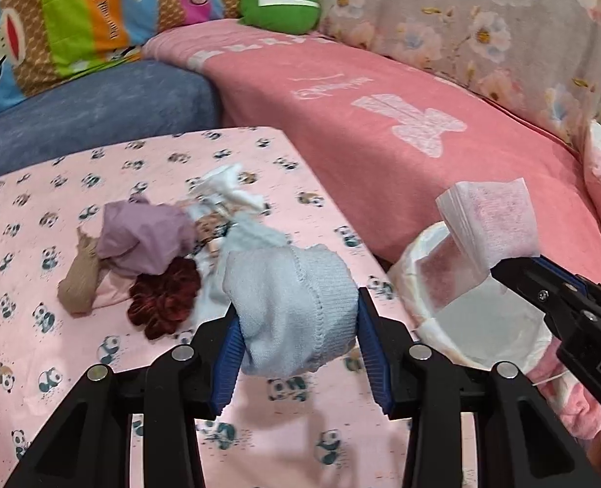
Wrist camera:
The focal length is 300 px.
> Can you see whether the tan stocking located at (x=80, y=278) or the purple cloth located at (x=146, y=236) is farther from the camera?
the tan stocking
> Say which is nearer to the lens: the blue cushion located at (x=92, y=119) or the surface at (x=419, y=85).
the blue cushion located at (x=92, y=119)
> Can you tell how far the light blue knitted sock located at (x=292, y=304) is from the camera (mm)?
98 mm
> Depth to the white-lined bin located at (x=482, y=324), please. Measure in mm.
444 mm
> Say the depth of the dark red scrunchie located at (x=165, y=297). Measure in mm.
241 mm
